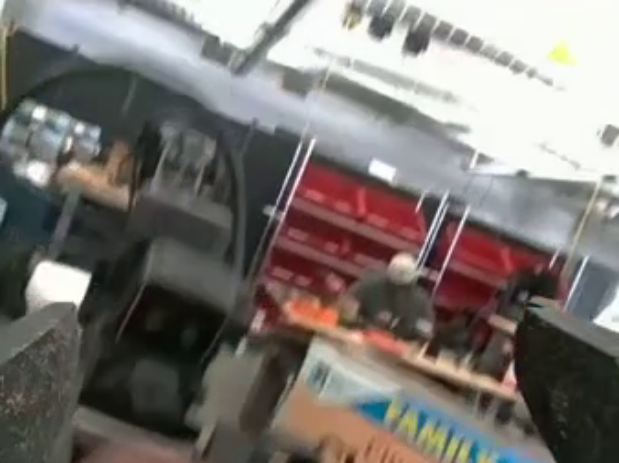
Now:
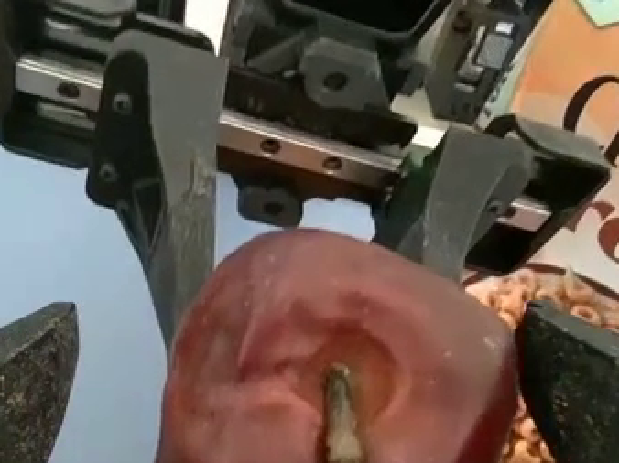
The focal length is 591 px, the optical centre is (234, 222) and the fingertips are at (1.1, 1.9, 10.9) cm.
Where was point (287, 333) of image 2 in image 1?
out of view
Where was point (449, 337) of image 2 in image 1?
out of view
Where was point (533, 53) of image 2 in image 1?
[285, 417]
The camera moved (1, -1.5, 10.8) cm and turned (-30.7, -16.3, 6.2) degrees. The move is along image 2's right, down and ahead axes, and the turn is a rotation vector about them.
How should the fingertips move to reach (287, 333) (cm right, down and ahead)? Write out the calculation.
In image 1: out of view, so can't triangulate
Depth by eye ≈ 9.0 cm
Right of the camera = (x - centre x) · depth / focal length = (287 - 234) · 9.0 / 591 = 0.8 cm
Down from the camera = (y - centre y) · depth / focal length = (333 - 222) · 9.0 / 591 = 1.7 cm
From the fingertips = (right, down, depth) - fingertips = (0.8, 1.7, 9.0) - (1.1, 1.9, 10.9) = (-0.3, -0.2, -1.9) cm
Between the fingers? yes
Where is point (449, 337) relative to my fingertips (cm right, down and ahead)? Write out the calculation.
In image 1: out of view, so can't triangulate
Depth by eye ≈ 9.3 cm
Right of the camera = (x - centre x) · depth / focal length = (449 - 234) · 9.3 / 591 = 3.4 cm
Down from the camera = (y - centre y) · depth / focal length = (337 - 222) · 9.3 / 591 = 1.8 cm
From the fingertips = (right, down, depth) - fingertips = (3.4, 1.8, 9.3) - (1.1, 1.9, 10.9) = (2.3, -0.1, -1.6) cm
Between the fingers? maybe
